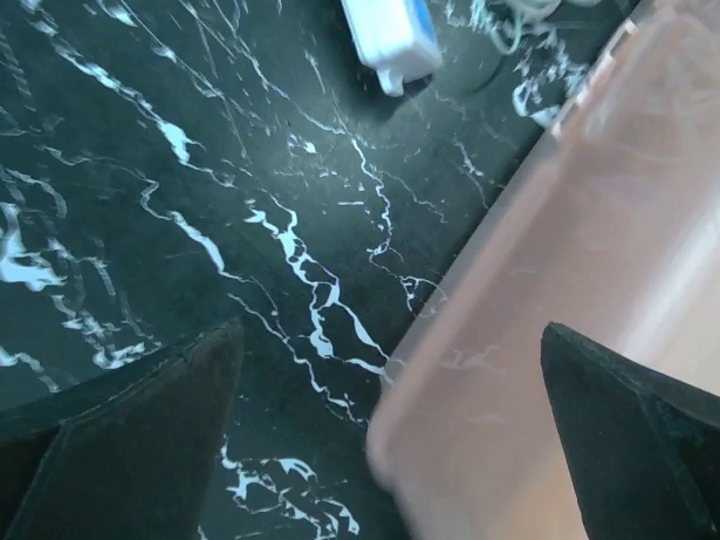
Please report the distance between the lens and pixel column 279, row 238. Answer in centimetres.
Approx. 34.0 centimetres
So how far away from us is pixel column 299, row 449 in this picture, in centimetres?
Approx. 35.4 centimetres
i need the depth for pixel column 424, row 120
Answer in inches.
Approx. 13.3 inches
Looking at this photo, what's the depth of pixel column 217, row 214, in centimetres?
Approx. 33.6 centimetres
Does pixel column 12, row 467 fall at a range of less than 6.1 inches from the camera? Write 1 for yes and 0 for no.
1
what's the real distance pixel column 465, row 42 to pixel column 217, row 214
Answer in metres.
Approx. 0.200 metres
